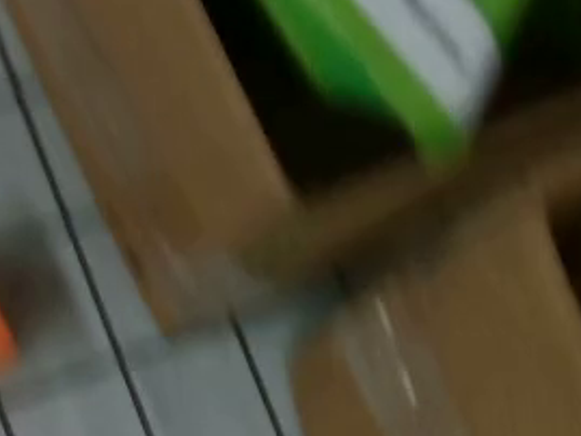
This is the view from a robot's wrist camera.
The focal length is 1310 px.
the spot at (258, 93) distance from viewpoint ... 422 mm
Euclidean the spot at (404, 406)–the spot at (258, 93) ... 150 mm
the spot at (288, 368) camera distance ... 412 mm
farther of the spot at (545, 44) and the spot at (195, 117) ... The spot at (545, 44)
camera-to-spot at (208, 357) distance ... 407 mm
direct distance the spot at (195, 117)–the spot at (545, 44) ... 202 mm
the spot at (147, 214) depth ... 322 mm
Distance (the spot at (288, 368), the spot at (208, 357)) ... 26 mm
